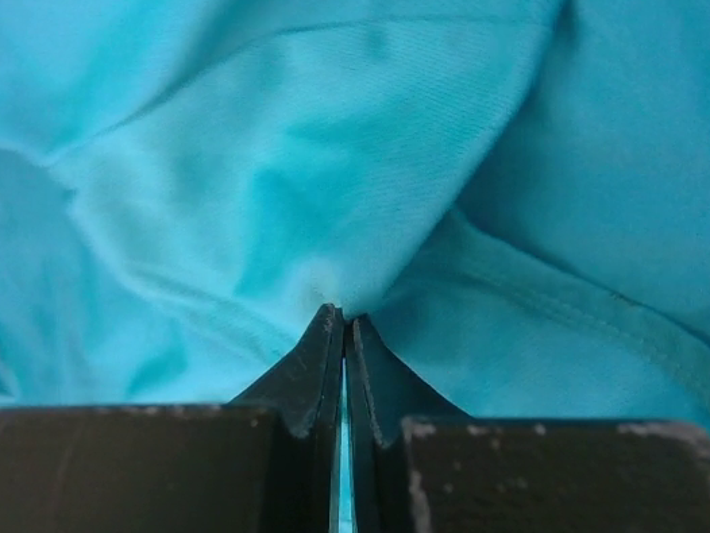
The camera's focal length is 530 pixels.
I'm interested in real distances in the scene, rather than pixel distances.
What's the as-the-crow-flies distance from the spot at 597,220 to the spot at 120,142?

14.4 cm

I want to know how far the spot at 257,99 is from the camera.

15.0 cm

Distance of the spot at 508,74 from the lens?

12.1 cm

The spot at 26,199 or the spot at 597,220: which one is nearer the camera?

The spot at 597,220

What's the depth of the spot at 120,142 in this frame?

16.8 cm

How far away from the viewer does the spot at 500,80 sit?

12.1 cm

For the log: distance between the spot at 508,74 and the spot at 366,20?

3.7 cm

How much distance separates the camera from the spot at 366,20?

12.8 cm

